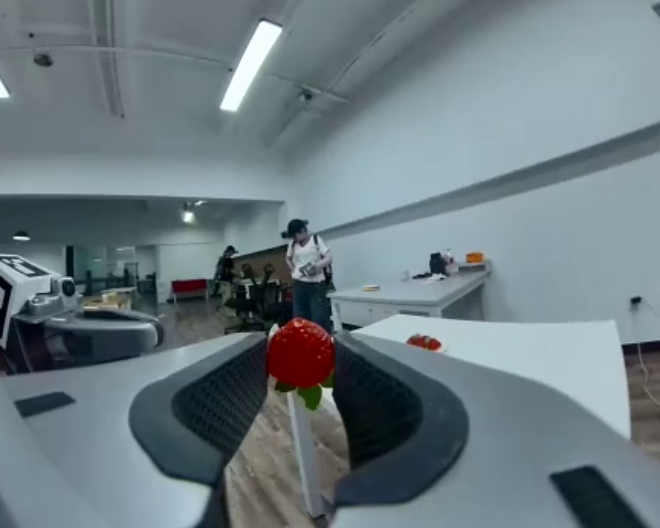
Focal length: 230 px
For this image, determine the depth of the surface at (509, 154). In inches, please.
Approximately 56.6 inches.
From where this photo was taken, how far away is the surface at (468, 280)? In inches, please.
Approximately 63.6 inches.
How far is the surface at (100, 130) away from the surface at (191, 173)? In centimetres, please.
Approximately 153.0 centimetres.
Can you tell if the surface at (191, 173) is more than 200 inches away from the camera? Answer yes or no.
No.
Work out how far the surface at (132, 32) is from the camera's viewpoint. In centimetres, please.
Approximately 99.9 centimetres.
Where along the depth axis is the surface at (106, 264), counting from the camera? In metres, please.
Approximately 4.600 metres.
